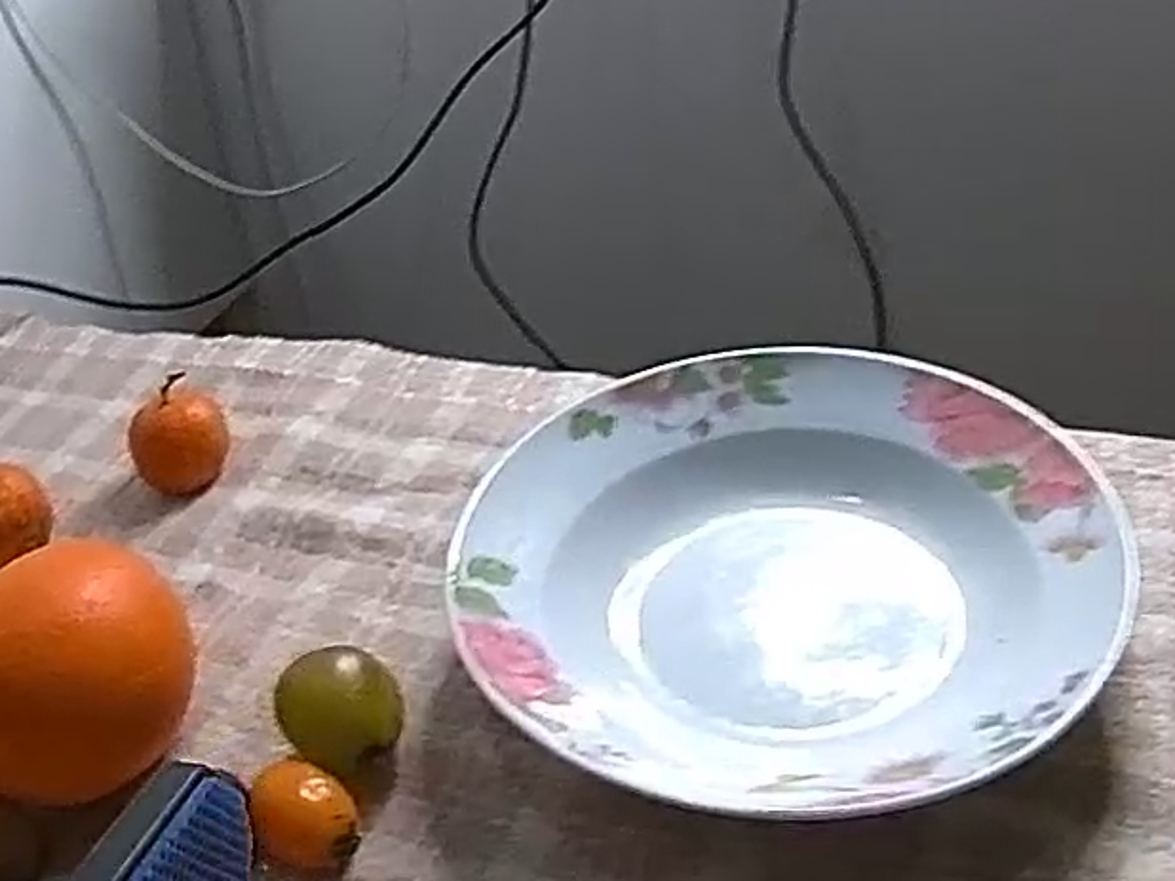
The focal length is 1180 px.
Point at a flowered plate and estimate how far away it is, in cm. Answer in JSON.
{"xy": [1071, 661], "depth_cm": 26.9}
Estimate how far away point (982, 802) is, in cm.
27.0
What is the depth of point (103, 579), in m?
0.265
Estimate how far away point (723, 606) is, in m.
0.323
